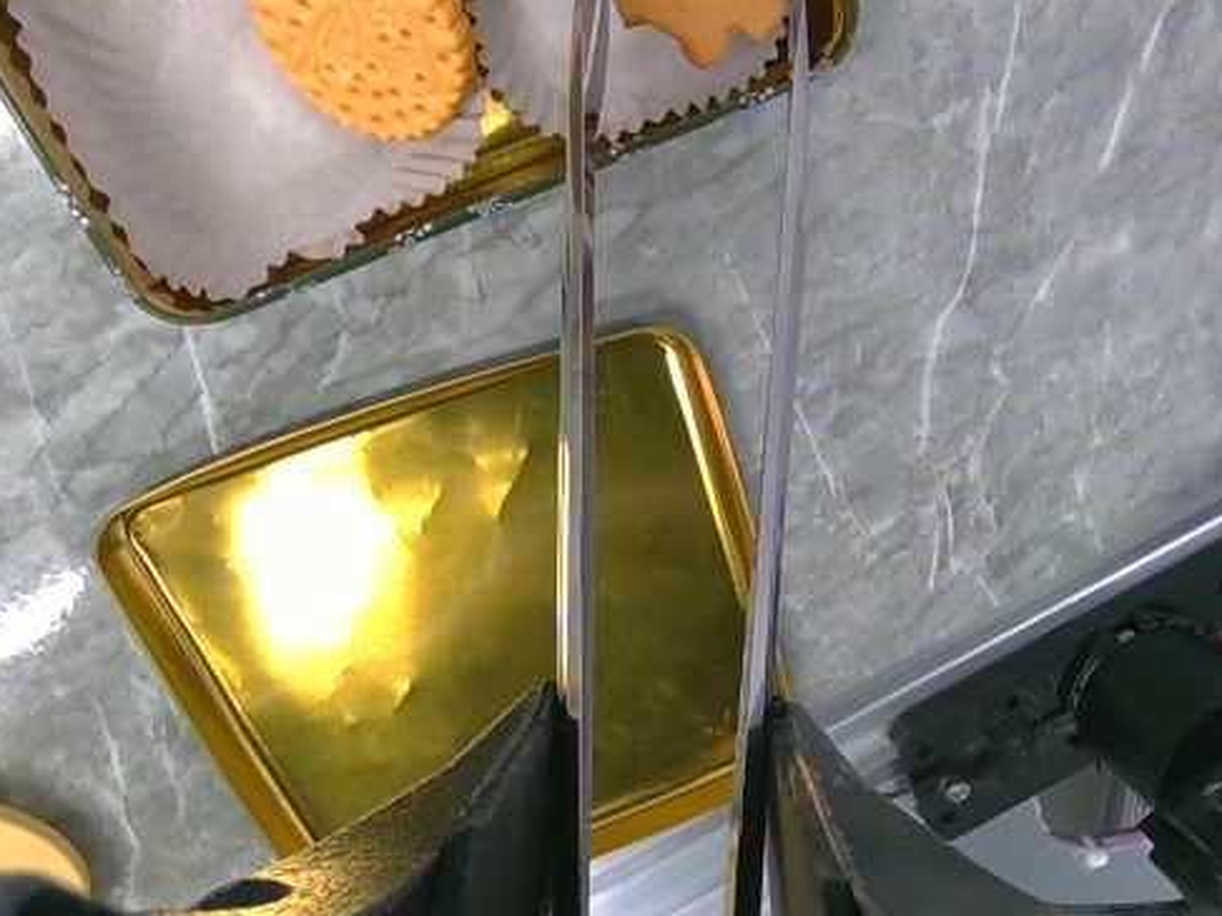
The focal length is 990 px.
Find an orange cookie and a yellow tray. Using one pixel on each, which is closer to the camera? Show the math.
Orange cookie: at (387, 61), depth ≈ 21.4 cm
Yellow tray: at (337, 593), depth ≈ 29.5 cm
Comparison: 21.4 < 29.5
Closer to the camera: orange cookie
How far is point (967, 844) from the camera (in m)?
0.431
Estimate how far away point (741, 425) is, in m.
0.312
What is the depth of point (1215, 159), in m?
0.319
